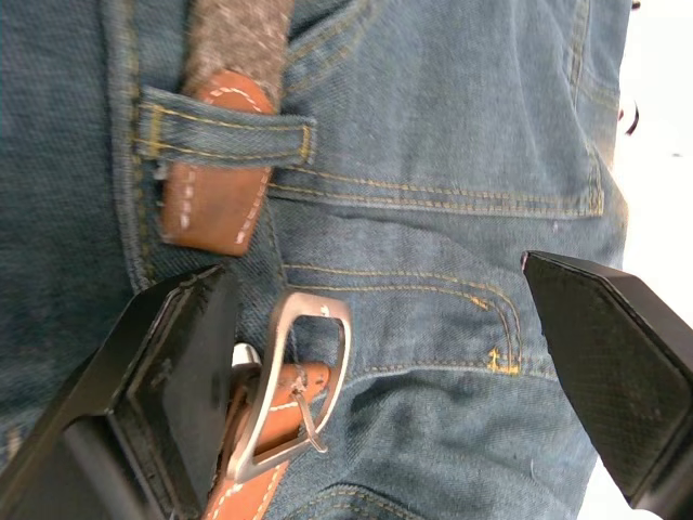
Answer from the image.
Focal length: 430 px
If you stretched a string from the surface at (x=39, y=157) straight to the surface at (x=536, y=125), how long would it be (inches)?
7.2
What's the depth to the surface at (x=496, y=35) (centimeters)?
16.0
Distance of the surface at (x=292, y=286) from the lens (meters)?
0.117
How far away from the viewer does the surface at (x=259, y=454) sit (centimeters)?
9.2
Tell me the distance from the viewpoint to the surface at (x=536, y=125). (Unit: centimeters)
18.6
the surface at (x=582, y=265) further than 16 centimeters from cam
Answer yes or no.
no
